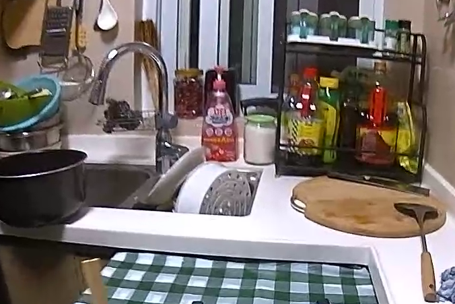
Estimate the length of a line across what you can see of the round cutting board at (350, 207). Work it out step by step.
Physical size: about 33.5 cm
Edge pixels: (291, 196), (442, 224)
Size in pixels = sqrt((442 - 291)^2 + (224 - 196)^2) = 154 px
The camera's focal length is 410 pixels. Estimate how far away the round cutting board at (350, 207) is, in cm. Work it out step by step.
Depth = focal length * physical size / size in pixels = 410 * 33.5 / 154 = 89.2 cm
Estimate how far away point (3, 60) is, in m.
1.194
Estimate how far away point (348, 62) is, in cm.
112.4
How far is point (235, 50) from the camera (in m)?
1.276
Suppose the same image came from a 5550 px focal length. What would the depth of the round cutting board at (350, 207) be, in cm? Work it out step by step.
Depth = focal length * physical size / size in pixels = 5550 * 33.5 / 154 = 1207.3 cm
